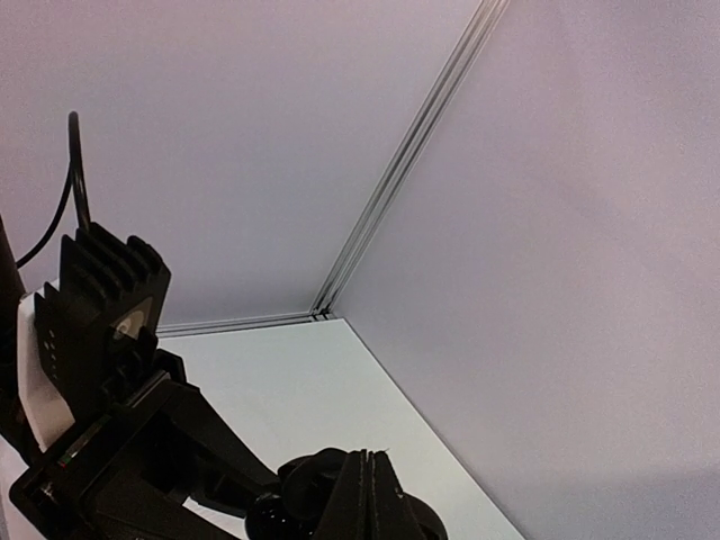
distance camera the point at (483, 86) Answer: 61.6 cm.
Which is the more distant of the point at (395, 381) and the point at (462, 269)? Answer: It would be the point at (395, 381).
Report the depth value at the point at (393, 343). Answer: Looks like 76.6 cm.
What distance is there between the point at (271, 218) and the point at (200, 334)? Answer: Roughly 23.8 cm.
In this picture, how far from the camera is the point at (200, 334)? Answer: I'd say 62.3 cm.
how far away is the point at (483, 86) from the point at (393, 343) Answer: Roughly 52.7 cm.
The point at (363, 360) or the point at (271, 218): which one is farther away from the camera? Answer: The point at (363, 360) lies farther out.
